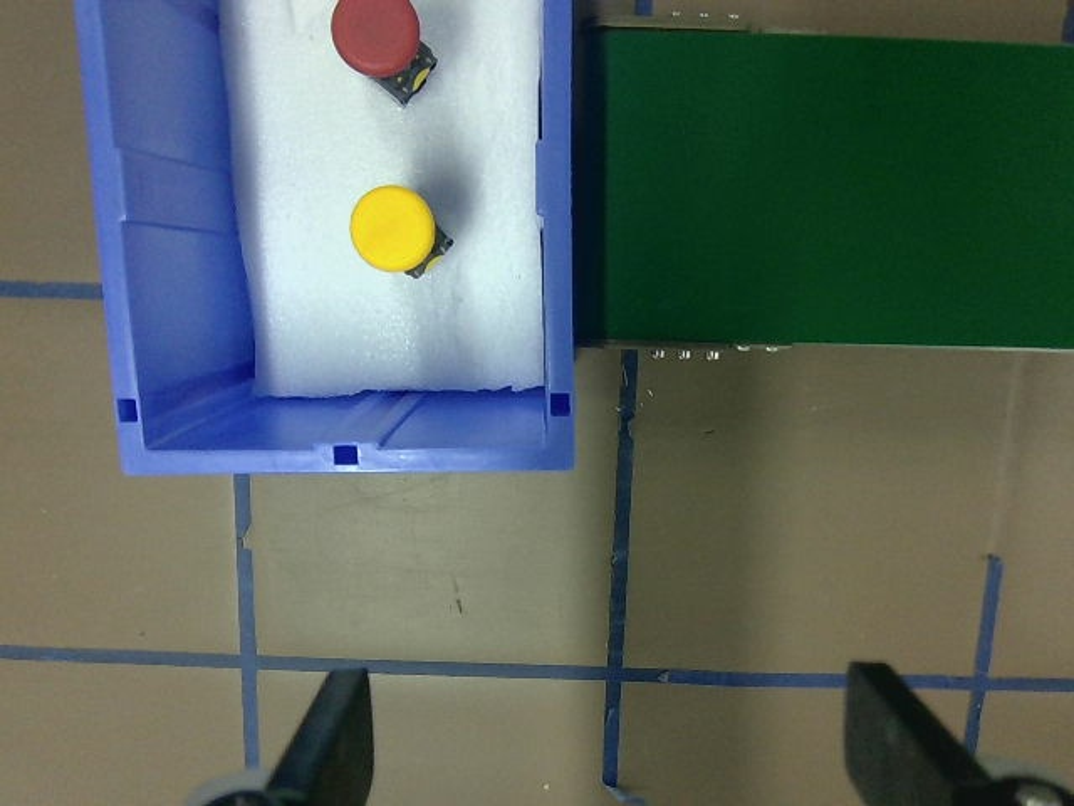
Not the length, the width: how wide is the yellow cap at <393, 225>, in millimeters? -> approx. 38 millimeters
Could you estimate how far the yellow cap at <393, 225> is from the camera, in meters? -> approx. 0.355 meters
